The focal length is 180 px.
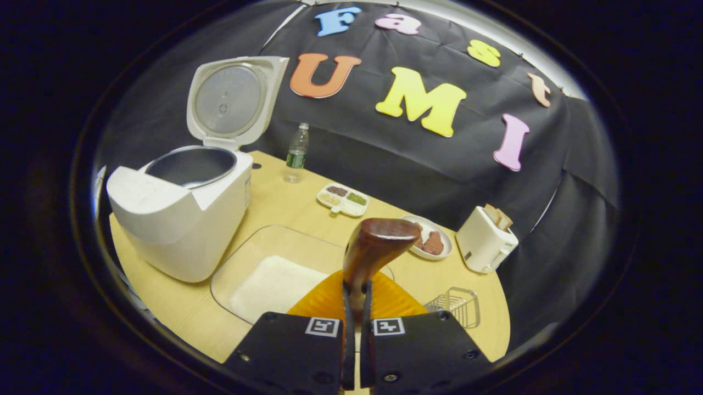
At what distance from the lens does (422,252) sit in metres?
0.43

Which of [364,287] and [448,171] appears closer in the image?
[364,287]

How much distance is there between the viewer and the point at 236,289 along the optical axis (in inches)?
8.04

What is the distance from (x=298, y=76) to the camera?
1.924 ft

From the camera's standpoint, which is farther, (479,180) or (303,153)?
(479,180)

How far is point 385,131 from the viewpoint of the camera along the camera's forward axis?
682mm

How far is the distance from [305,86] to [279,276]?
32.65 inches

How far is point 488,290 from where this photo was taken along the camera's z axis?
13.49 inches

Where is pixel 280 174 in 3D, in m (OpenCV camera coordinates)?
(-0.275, -0.115, 0.621)

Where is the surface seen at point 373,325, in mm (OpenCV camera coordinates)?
(9, 63, 60)

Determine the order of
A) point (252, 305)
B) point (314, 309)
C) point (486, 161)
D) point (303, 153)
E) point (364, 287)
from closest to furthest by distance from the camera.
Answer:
point (314, 309)
point (364, 287)
point (252, 305)
point (303, 153)
point (486, 161)

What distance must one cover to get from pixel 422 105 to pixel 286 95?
2.023ft

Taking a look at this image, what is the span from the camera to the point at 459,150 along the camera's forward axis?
25.06 inches

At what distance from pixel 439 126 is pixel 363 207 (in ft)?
1.69

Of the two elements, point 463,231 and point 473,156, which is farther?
point 473,156

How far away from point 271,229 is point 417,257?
376 millimetres

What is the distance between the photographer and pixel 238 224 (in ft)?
1.00

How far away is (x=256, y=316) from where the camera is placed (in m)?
0.18

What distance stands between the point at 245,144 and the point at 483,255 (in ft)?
2.28

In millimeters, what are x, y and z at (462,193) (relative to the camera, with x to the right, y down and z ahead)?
(498, -42, 700)

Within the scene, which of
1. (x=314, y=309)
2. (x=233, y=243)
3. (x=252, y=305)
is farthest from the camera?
(x=233, y=243)

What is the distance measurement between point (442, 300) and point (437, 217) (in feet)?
1.97

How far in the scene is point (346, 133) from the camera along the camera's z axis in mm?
713
